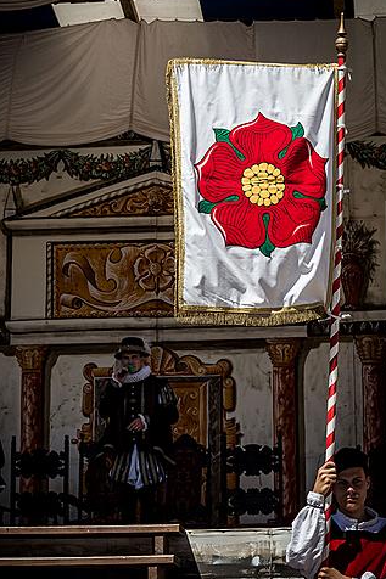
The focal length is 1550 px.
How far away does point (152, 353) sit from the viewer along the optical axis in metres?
12.6

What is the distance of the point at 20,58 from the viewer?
1126cm

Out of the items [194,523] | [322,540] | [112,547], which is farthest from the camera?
[194,523]

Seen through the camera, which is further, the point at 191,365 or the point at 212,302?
the point at 191,365

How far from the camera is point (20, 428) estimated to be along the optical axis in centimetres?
1261

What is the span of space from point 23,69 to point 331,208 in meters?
4.18

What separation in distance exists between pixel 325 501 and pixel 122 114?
183 inches

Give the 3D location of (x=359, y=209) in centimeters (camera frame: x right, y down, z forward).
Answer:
(135, -65, 1256)

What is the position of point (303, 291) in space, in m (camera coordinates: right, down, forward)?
(0.54, 0.01, 7.59)

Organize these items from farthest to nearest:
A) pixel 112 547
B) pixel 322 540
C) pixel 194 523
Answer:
pixel 194 523 > pixel 112 547 > pixel 322 540

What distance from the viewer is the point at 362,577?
724 cm

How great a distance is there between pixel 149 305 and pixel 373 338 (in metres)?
1.86

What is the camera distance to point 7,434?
12600 mm

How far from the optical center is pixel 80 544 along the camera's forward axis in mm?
8877

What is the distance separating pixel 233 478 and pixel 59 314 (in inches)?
77.9

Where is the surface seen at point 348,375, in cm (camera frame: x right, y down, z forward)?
(124, 68, 1230)

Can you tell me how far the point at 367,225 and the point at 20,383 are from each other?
312 cm

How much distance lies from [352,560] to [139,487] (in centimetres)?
316

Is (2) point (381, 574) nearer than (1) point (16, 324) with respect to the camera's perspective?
Yes

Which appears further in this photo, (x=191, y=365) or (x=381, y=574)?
(x=191, y=365)

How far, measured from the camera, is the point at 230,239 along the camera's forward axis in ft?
25.2

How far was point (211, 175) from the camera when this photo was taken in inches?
304

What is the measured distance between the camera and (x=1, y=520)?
11.8 m
